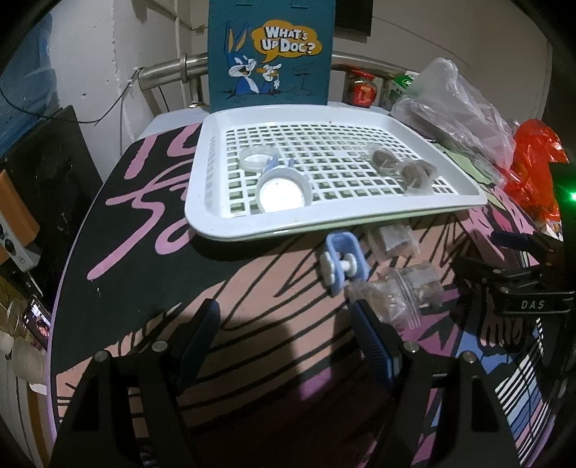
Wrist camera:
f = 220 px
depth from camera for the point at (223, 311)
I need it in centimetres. 12.9 cm or so.
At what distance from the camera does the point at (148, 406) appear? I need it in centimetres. 4.1 cm, roughly.
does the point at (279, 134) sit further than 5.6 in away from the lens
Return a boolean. True
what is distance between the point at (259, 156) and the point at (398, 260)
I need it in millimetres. Roughly 169 mm in a straight line.
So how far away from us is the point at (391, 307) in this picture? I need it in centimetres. Approximately 11.8 cm.
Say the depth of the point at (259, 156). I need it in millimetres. Depth: 221 mm.
